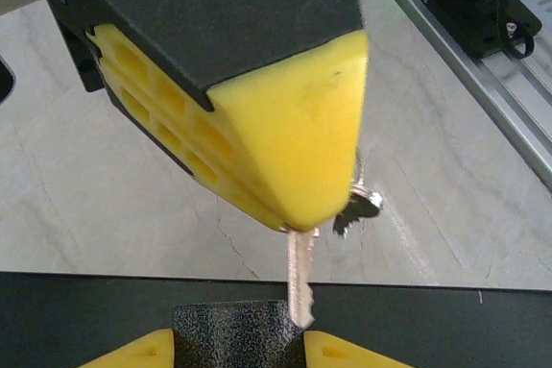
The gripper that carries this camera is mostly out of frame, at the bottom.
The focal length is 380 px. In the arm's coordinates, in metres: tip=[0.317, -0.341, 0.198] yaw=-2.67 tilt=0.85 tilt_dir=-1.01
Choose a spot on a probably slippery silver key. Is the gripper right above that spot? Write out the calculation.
Probably slippery silver key: pixel (299, 281)
Going straight down, the gripper lands at: (242, 355)
Offset right in the image ≈ 0.014 m
Offset up in the image ≈ 0.014 m
Image right, in the arm's axes = (cos(yaw), sin(yaw)) = (cos(-2.67), sin(-2.67)) = (-0.891, -0.454)
Image up, in the arm's axes = (-sin(yaw), cos(yaw)) = (0.454, -0.891)
Move = offset right · image right + offset up · image up = 0.014 · (-0.891, -0.454) + 0.014 · (0.454, -0.891) = (-0.006, -0.019) m
Target = tip + move = (0.317, -0.341) + (-0.006, -0.019) = (0.311, -0.360) m
Length of the move = √((-0.006)² + (-0.019)²) = 0.01992 m
Lined up (within 0.02 m)? 0.01992 < 0.02, so yes
